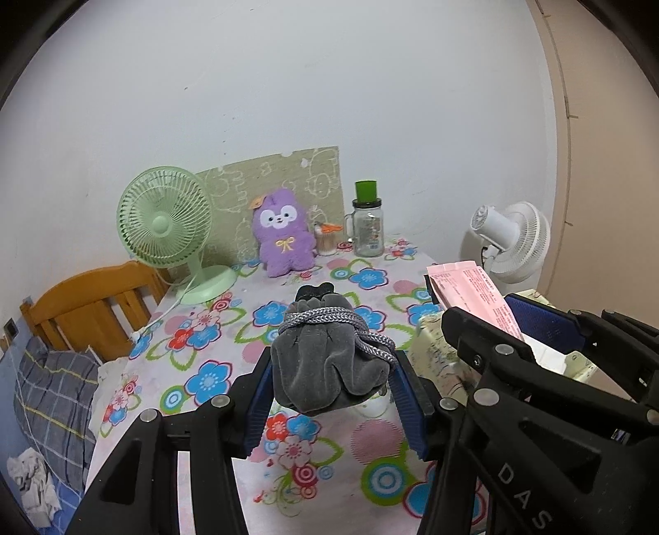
- If this photo were cut into a left photo and a right photo, which one, left or right, would the mint-green desk fan mostly fit into?
- left
- Cutting away the image from the bottom up, is the mint-green desk fan gone before the grey drawstring pouch?
- no
- If the arm picks up objects in order from the left of the image to the right, which does it grab first, the mint-green desk fan or the green lid?
- the mint-green desk fan
- If the arm drove the camera straight at either of the grey drawstring pouch or the purple plush toy at the same speed, which would leave more time to stop before impact?
- the purple plush toy
